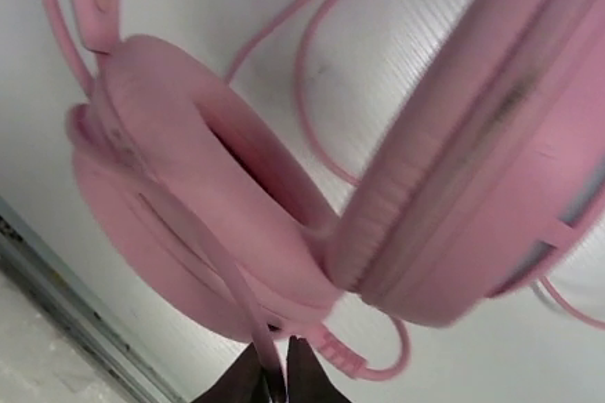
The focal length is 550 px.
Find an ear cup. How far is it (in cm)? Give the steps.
Position in the image: (199, 138)
Edges: (98, 78), (310, 325)
Size in pixels = sqrt((310 - 98)^2 + (325 - 78)^2) = 326 px
Physical size: about 9.3 cm
Depth = focal length * physical size / size in pixels = 550 * 9.3 / 326 = 15.7 cm
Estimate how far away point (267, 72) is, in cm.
30.0
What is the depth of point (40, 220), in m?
0.321
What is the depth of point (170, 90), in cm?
15.3
